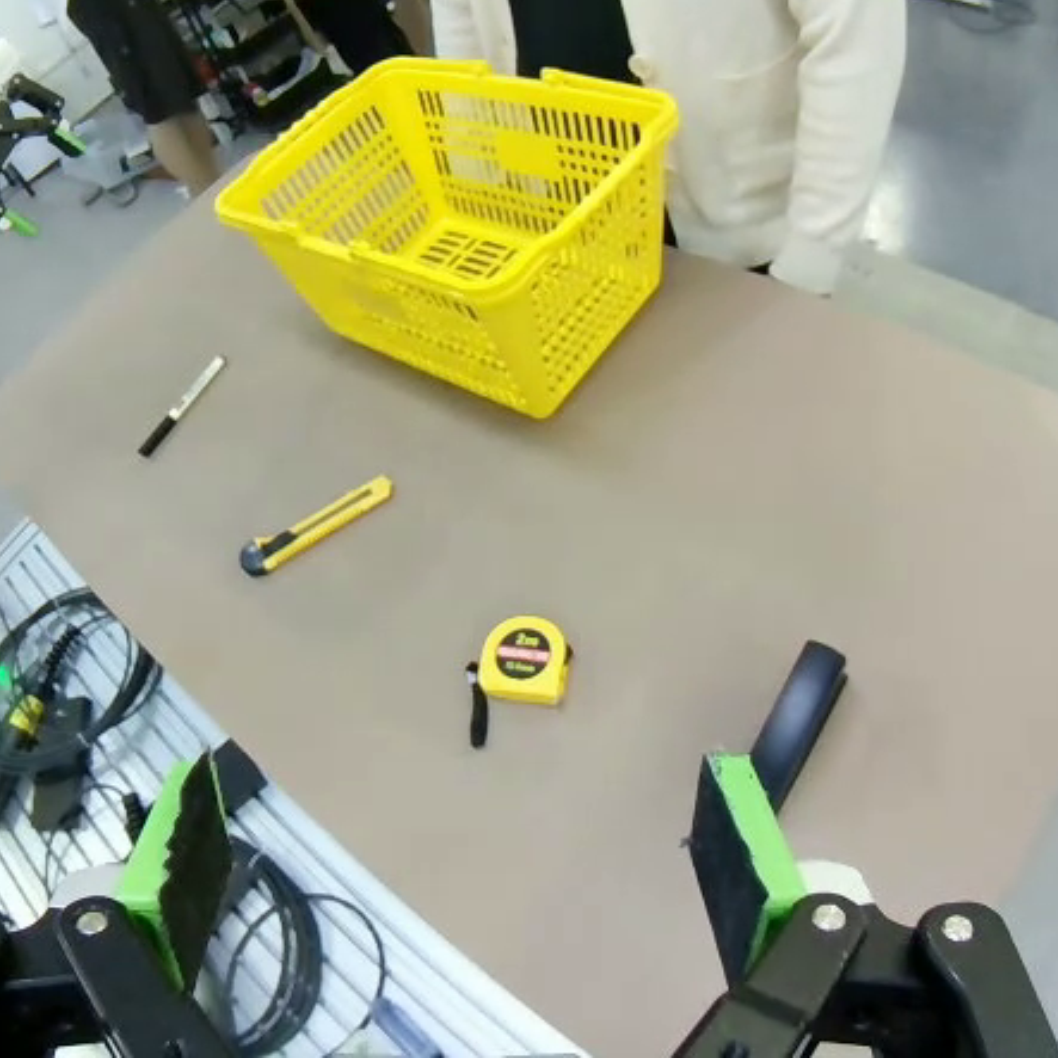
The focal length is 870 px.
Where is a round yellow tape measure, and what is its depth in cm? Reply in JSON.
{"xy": [526, 653], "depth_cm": 58.3}
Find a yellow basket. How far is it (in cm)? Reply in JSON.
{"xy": [462, 216], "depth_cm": 89.2}
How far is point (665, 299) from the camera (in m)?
0.758
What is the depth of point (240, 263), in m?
1.013
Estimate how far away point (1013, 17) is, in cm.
232.8
